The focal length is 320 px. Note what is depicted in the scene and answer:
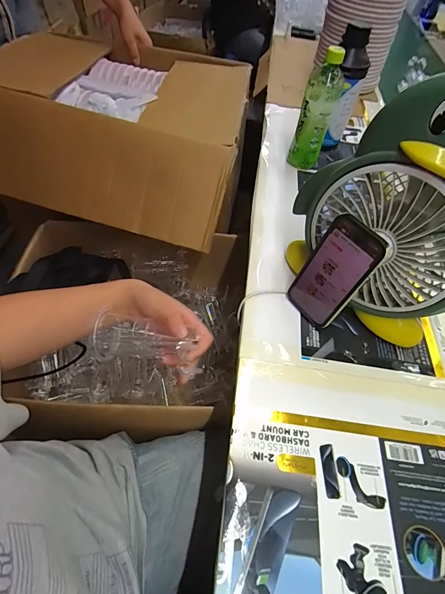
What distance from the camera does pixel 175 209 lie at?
1.999ft

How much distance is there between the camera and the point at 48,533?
9.61 inches

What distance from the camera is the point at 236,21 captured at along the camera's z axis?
1.66m

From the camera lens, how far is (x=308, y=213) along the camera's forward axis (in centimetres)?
44.5

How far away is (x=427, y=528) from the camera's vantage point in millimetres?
329

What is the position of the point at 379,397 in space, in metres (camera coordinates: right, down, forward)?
(0.199, 0.127, 0.405)

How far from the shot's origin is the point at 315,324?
45.4cm

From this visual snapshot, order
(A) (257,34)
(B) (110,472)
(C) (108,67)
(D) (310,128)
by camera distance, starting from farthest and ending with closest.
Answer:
(A) (257,34) → (C) (108,67) → (D) (310,128) → (B) (110,472)

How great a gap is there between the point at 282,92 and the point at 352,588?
3.382 feet

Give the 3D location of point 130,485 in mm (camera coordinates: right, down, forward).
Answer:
(-123, 253, 427)

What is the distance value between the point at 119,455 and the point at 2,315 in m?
0.25

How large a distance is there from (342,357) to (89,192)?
0.56 meters

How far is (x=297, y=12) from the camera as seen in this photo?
114.2 cm

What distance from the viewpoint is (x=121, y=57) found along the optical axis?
33.85 inches

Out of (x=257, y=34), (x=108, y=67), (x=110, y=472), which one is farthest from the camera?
(x=257, y=34)

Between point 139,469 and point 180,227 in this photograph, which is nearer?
point 139,469

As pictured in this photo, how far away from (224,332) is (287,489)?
478 millimetres

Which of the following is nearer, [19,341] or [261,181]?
[19,341]

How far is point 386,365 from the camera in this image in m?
0.43

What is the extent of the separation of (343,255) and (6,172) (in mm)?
687

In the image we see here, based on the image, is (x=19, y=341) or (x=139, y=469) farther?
(x=139, y=469)

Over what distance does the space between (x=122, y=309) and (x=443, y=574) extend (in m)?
0.44

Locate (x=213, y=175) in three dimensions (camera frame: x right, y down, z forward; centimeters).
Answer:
(-1.7, -22.3, 58.5)
